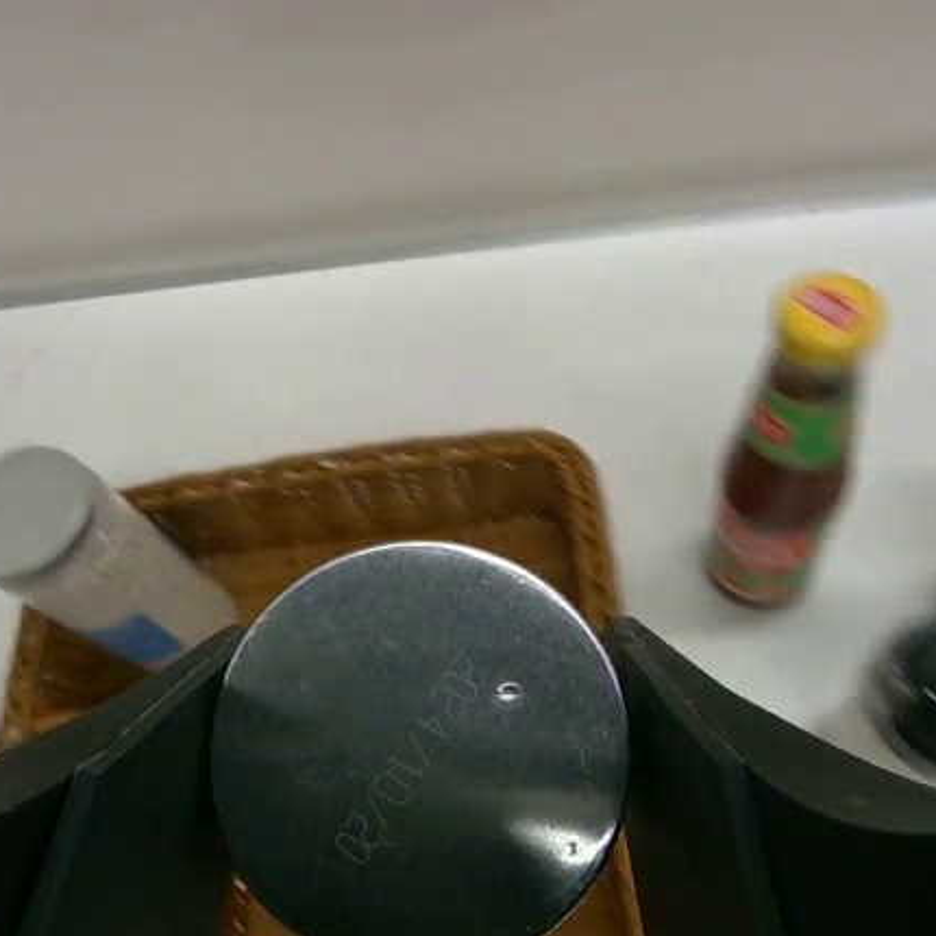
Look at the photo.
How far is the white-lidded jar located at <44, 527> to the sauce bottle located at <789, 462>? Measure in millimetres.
I get 282 mm.
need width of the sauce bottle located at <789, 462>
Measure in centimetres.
About 3.9 cm, judging by the image.
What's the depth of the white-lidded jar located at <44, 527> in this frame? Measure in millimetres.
It's about 326 mm away.
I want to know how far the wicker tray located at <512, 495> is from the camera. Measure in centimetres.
About 44.8 cm.
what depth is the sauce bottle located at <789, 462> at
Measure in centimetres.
Looks like 31.5 cm.
